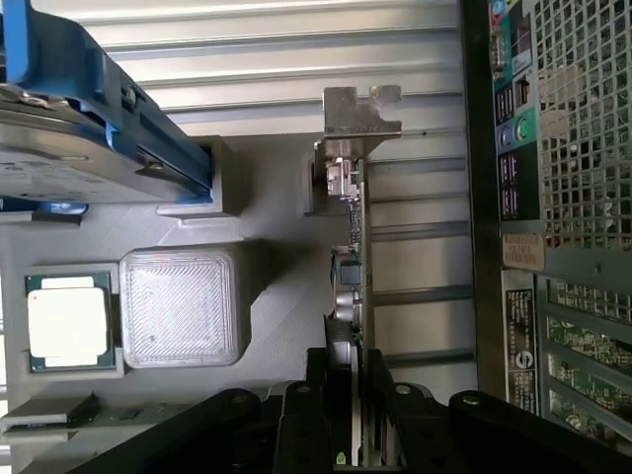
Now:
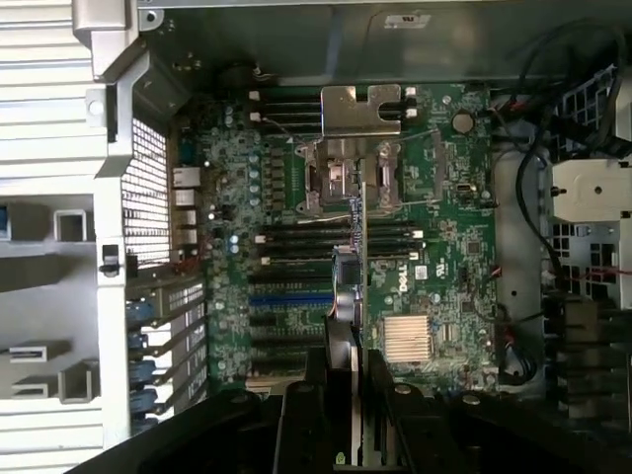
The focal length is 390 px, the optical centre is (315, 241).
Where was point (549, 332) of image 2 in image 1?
out of view
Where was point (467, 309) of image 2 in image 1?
out of view
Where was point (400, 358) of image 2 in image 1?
out of view
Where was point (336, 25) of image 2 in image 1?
out of view
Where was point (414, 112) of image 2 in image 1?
out of view
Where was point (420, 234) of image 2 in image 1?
out of view
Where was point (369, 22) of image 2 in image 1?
out of view
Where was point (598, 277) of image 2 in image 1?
out of view
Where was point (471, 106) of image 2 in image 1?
out of view
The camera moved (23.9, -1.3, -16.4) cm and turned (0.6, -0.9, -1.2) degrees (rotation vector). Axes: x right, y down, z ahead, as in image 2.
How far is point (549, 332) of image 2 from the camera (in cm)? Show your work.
Same point in image 1: out of view, so can't triangulate
Depth ~ 32.9 cm
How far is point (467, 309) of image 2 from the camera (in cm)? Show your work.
Same point in image 1: out of view, so can't triangulate
Depth ~ 37.9 cm
